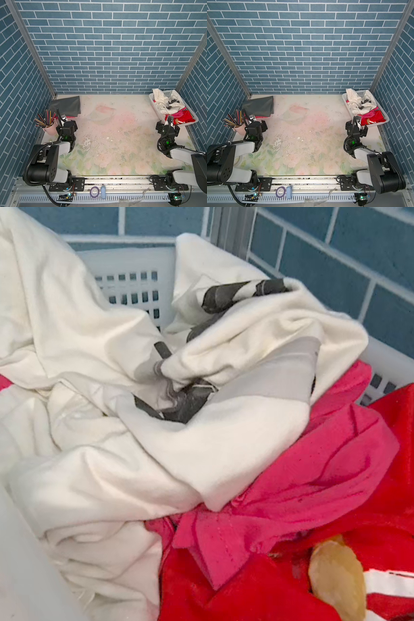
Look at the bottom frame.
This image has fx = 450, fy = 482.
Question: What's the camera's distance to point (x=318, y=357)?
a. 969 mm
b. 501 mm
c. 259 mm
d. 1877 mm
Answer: c.

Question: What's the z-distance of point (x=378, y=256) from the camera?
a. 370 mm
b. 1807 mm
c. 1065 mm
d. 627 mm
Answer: a.

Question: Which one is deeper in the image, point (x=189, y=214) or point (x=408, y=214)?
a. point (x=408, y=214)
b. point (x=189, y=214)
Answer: b.

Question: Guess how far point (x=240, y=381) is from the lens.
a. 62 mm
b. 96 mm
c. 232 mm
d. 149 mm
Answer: c.

